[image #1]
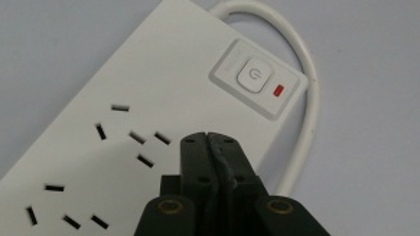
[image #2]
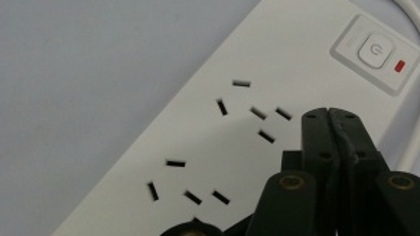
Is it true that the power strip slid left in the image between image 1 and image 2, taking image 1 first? no
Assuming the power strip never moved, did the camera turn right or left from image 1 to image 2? left
